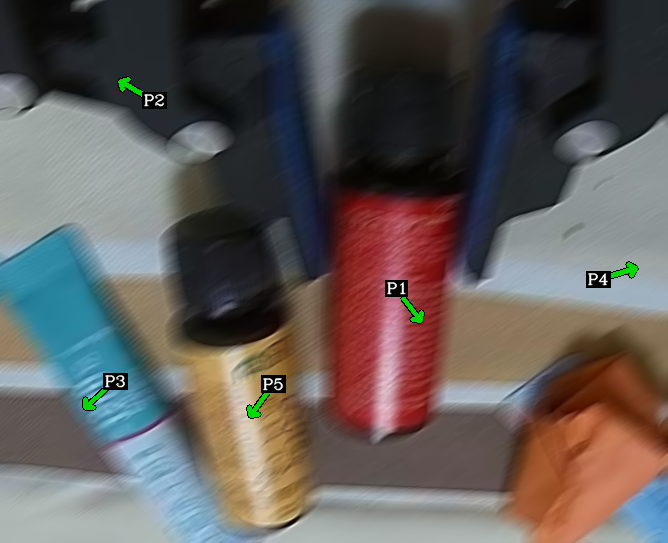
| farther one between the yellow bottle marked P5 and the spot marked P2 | the yellow bottle marked P5 |
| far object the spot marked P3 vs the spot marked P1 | the spot marked P3 |
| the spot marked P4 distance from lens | 13.2 cm |
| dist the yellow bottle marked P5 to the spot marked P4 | 8.9 cm |
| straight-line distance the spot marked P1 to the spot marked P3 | 8.1 cm |
